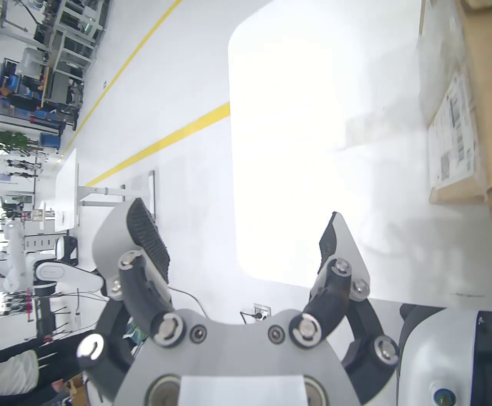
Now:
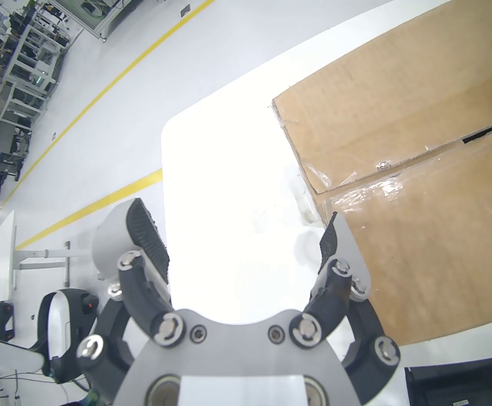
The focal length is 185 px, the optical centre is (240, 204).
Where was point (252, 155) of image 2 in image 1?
[355, 52]
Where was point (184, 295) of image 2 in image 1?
[250, 220]
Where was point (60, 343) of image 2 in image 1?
hidden
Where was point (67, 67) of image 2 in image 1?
[113, 12]
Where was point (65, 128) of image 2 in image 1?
[115, 76]
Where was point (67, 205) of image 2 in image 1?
[121, 151]
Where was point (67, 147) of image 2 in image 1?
[117, 95]
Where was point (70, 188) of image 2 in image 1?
[123, 135]
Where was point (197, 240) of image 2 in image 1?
[270, 161]
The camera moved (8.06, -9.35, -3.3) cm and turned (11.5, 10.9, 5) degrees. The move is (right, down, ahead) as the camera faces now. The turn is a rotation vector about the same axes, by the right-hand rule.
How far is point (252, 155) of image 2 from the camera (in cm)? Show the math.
Same point in image 1: (355, 52)
Lens distortion: too large to triangulate
Depth by eye ≈ 38.1 cm
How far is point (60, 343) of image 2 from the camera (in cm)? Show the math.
Same point in image 1: hidden, so can't triangulate
Depth by eye ≈ 120.7 cm
